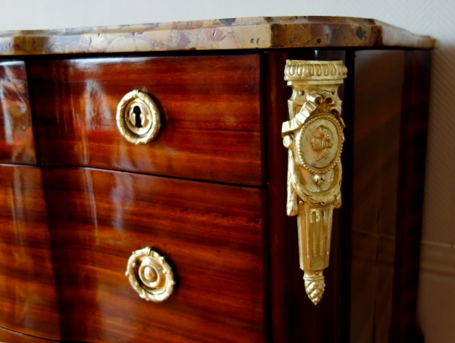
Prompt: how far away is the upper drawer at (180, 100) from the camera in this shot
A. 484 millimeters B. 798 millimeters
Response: B.

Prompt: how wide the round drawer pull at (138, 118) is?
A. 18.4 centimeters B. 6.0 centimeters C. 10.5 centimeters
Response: B.

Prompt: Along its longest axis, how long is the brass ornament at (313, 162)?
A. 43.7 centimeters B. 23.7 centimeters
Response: B.

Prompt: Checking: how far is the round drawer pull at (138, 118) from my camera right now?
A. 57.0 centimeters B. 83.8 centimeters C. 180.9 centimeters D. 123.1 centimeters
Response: B.

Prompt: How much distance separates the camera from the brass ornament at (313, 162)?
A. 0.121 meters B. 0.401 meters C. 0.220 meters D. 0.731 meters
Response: D.

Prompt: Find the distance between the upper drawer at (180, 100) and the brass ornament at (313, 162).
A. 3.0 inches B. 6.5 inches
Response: B.

